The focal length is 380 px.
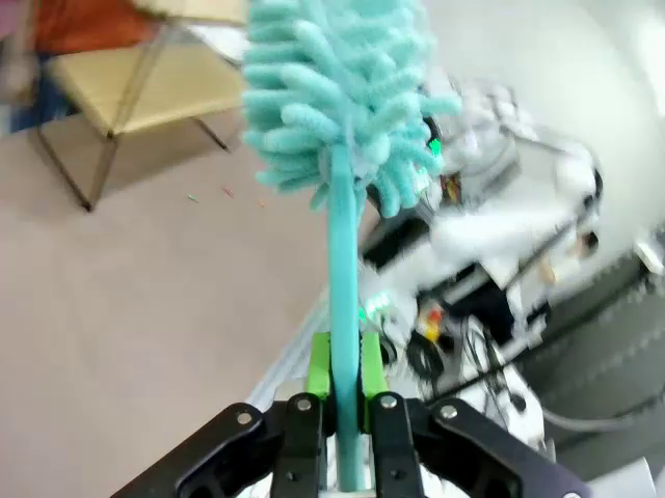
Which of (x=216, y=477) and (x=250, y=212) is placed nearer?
(x=216, y=477)

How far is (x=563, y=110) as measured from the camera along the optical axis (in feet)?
9.686

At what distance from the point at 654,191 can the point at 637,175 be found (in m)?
0.281

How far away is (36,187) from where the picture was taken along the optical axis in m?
0.451

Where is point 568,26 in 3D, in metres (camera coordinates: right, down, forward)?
(2.182, -2.111, 2.530)

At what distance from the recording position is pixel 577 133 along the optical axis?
117.75 inches

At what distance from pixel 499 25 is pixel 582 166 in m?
3.001

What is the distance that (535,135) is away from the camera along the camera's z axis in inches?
34.78

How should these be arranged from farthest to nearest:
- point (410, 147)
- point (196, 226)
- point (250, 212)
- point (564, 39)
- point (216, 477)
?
point (564, 39) > point (250, 212) > point (196, 226) > point (410, 147) > point (216, 477)

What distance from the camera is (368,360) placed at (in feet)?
0.415

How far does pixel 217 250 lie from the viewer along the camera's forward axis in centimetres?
65.5

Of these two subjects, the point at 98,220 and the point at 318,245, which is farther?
the point at 318,245

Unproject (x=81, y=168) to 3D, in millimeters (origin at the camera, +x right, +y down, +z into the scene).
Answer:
(-428, -147, 532)

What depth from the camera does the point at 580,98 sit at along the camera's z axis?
111.13 inches

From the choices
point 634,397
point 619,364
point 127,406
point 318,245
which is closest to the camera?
point 127,406

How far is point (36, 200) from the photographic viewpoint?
443 millimetres

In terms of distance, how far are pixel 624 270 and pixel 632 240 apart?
37.2cm

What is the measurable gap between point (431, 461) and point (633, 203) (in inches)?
169.86

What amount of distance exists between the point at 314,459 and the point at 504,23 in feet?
12.559

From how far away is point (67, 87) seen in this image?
1.324 ft

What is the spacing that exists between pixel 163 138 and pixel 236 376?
1.673 feet

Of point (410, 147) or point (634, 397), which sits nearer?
point (410, 147)

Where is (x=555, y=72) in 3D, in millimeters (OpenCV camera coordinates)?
(2088, -1714, 2812)
